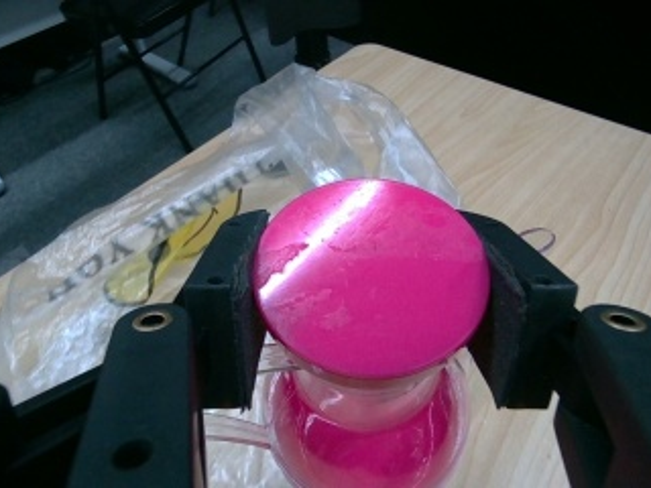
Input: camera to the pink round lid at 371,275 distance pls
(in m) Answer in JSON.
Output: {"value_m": 0.084}
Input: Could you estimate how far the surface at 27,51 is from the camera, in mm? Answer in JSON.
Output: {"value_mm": 1812}
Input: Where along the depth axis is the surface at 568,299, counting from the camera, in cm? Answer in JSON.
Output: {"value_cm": 7.5}
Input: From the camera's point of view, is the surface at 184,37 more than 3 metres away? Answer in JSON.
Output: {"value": false}
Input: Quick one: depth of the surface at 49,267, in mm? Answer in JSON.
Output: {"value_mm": 258}
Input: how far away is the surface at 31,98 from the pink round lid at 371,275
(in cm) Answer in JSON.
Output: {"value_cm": 218.7}
